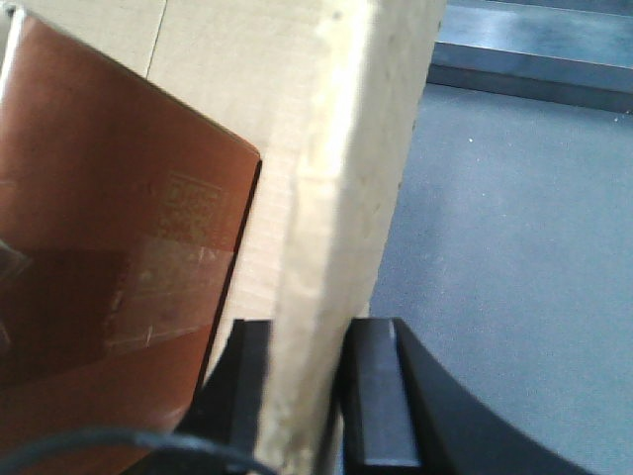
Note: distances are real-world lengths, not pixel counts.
Prompt: distance between the spot at (180, 312) and the spot at (90, 237)? No need to be exact.
Response: Approximately 8 cm.

Prompt: What distance is the spot at (268, 142) from the camera at? No need to be exact.
Response: Approximately 27 cm.

Prompt: What is the distance between the camera and the spot at (486, 45)? No need to be exact.
Response: Approximately 86 cm.

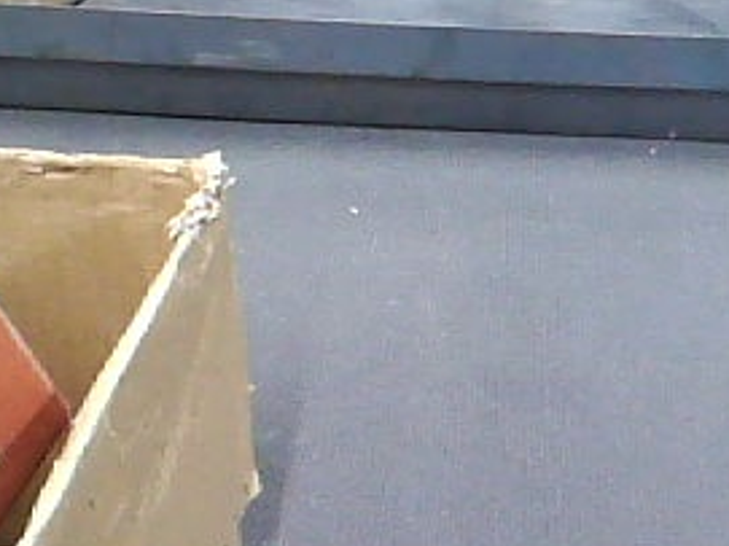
Prompt: distance between the spot at (211, 57) and the spot at (353, 264)? No need to be exact.
Response: Approximately 24 cm.

Prompt: What distance is the spot at (439, 208) from the camera at? No need to be exact.
Response: Approximately 87 cm.

Prompt: What is the distance between the camera and the spot at (173, 415)? No need to be exact.
Response: Approximately 42 cm.

